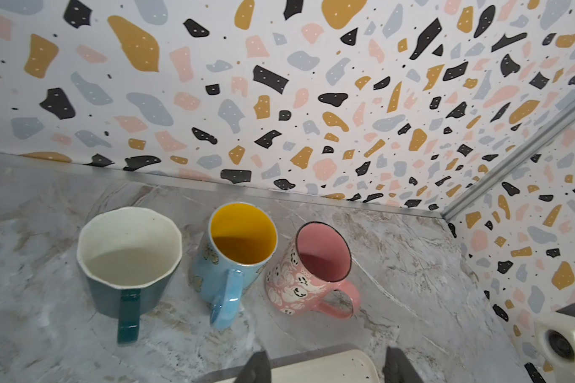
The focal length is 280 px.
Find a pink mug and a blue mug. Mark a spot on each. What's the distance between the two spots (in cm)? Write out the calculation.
Pink mug: at (315, 249), depth ≈ 42.4 cm
Blue mug: at (239, 239), depth ≈ 39.1 cm
Gap in the image plane ≈ 10.4 cm
Depth gap = 42.4 − 39.1 = 3.3 cm
Total distance = √(gap in the image plane² + depth gap²) = √(10.4² + 3.3²) = 10.9 cm
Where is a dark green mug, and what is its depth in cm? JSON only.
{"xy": [129, 241], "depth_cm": 30.8}
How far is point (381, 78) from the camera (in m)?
0.465
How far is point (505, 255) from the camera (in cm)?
77.7
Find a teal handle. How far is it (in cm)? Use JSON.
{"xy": [129, 295], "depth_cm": 25.7}
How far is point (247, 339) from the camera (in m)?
0.384
